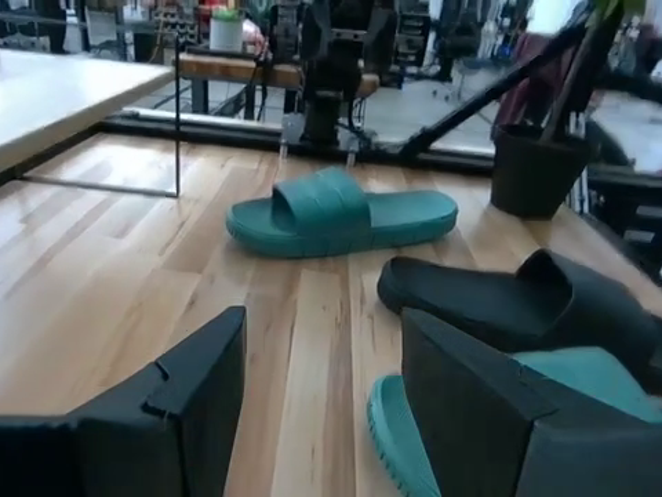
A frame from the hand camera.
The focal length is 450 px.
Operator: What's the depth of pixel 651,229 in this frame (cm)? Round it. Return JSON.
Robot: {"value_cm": 79}
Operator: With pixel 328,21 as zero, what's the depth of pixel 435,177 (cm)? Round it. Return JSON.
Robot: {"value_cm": 21}
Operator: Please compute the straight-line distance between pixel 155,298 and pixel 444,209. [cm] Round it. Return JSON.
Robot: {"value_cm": 33}
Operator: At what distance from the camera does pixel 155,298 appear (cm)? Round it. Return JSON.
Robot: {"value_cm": 36}
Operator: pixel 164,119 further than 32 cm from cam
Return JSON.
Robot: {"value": true}
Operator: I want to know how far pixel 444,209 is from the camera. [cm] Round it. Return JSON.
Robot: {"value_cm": 52}
